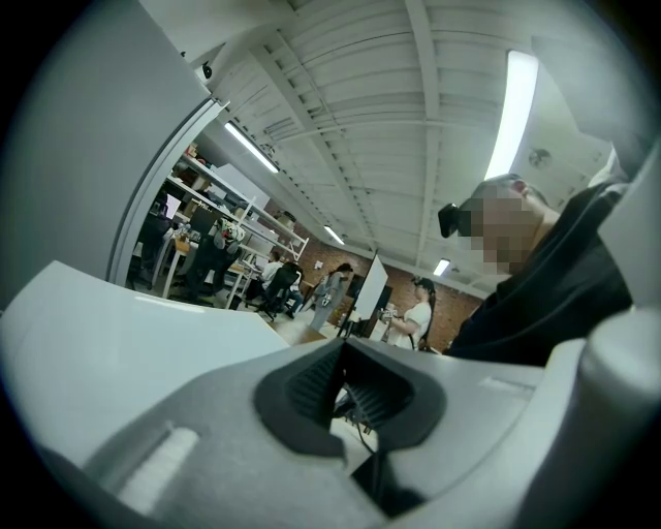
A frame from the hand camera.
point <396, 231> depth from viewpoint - 369.6 centimetres
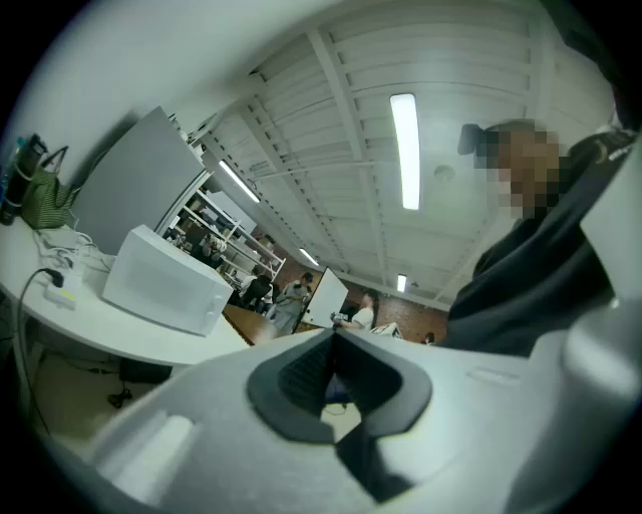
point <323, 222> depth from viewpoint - 362.9 centimetres
